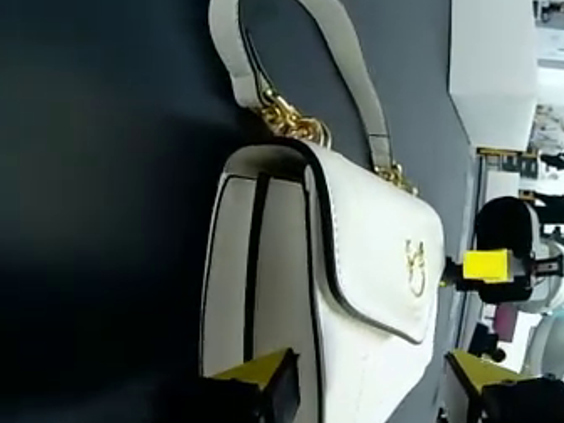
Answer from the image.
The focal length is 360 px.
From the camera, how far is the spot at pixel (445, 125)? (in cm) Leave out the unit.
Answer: 50.3
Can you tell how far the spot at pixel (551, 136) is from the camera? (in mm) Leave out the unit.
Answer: 4215
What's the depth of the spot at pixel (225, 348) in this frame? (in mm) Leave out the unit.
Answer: 131
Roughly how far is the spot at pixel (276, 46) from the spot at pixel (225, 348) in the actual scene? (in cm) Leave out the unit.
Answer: 13.9
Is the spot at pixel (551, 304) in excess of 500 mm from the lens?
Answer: No.
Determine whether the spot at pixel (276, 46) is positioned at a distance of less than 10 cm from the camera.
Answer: No.
